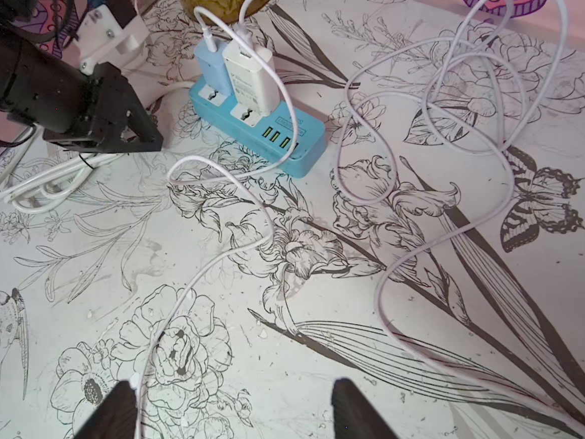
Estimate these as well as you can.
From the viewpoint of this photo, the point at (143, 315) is 0.30m away.
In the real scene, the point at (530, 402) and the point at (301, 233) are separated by 0.19m, point to point.
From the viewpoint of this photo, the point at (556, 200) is 0.32m away.
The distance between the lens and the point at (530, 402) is 0.26m.
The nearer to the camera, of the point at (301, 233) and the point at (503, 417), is the point at (503, 417).
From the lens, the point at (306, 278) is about 0.31m away.
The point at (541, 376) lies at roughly 0.27m from the camera.
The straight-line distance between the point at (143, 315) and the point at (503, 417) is 0.29m.
